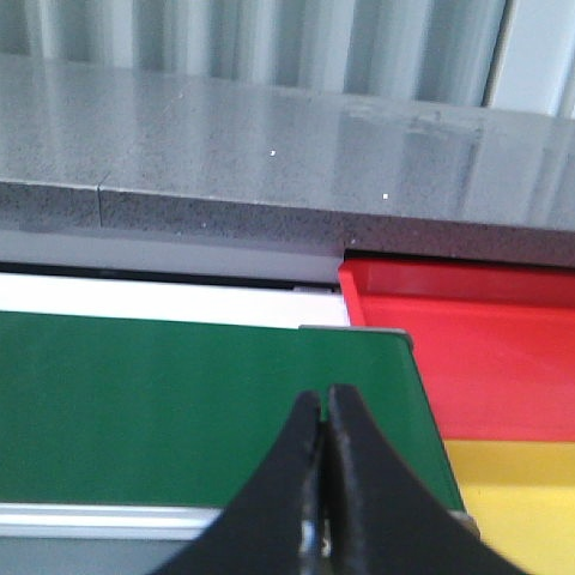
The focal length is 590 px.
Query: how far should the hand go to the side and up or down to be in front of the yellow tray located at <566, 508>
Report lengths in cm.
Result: 14.9 cm right and 19.9 cm down.
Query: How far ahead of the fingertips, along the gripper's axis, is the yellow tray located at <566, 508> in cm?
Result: About 20.2 cm.
